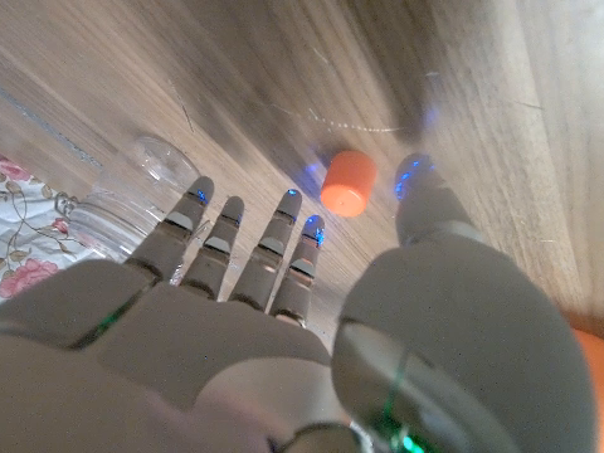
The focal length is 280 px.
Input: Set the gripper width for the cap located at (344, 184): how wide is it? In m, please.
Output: I'd estimate 0.025 m.
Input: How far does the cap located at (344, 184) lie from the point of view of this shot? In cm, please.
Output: Somewhere near 14.6 cm.
